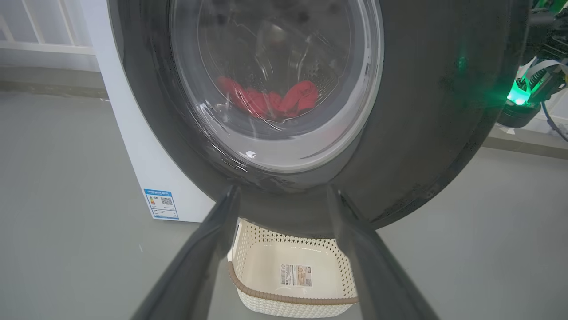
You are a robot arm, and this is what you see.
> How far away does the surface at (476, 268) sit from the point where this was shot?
Maybe 67.3 cm.
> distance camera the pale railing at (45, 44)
Depth: 86.7 cm.
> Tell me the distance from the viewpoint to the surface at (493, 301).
Roughly 59.0 cm from the viewpoint.
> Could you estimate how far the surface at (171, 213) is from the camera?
58.2 cm, roughly.
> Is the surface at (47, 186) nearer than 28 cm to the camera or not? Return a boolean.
False
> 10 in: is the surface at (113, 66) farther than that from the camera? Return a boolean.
True
